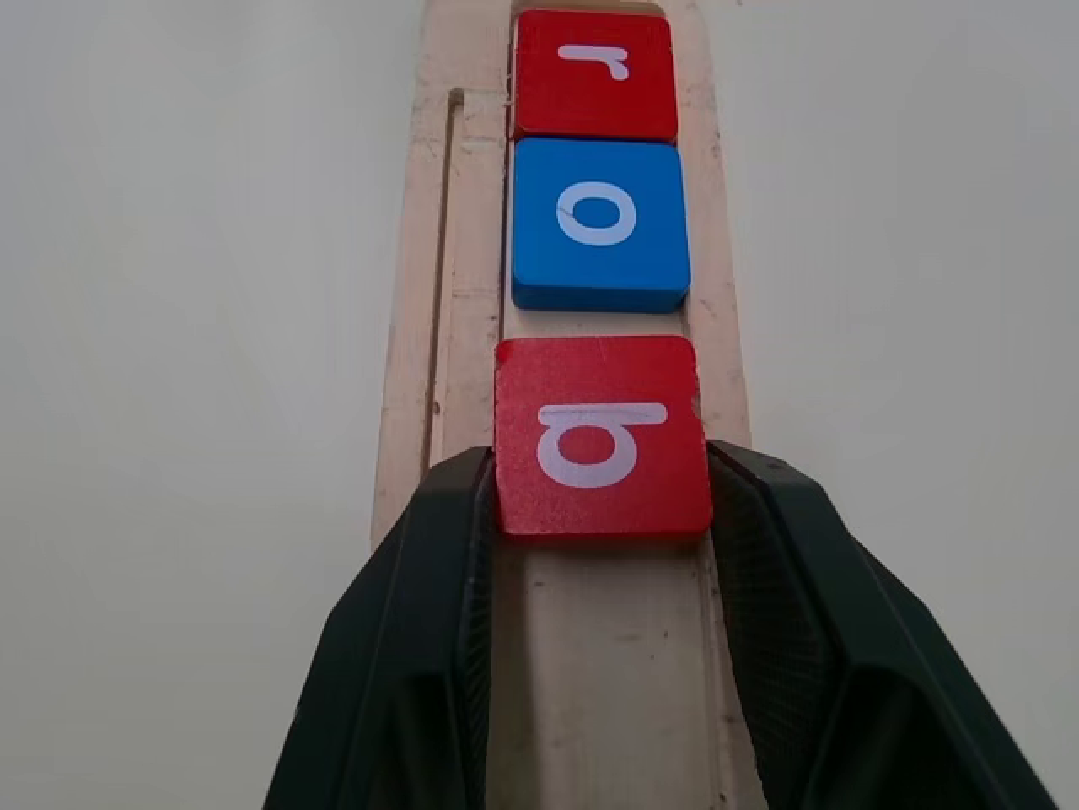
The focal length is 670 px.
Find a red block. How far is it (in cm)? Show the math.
Location: (601, 459)
Opposite edges: (494, 439), (703, 439)
Size in pixels = 703 − 494 = 209 px
Physical size ≈ 3.0 cm
Depth = focal length × physical size ÷ size in pixels = 670 × 3.0 ÷ 209 = 9.6 cm
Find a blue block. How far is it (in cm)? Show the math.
Location: (601, 243)
Opposite edges: (513, 223), (685, 227)
Size in pixels = √((685 − 513)² + (227 − 223)²) = 172 px
Physical size ≈ 3.0 cm
Depth = focal length × physical size ÷ size in pixels = 670 × 3.0 ÷ 172 = 11.7 cm
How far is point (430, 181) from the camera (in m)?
0.12
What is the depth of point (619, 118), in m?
0.12
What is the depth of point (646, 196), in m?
0.12
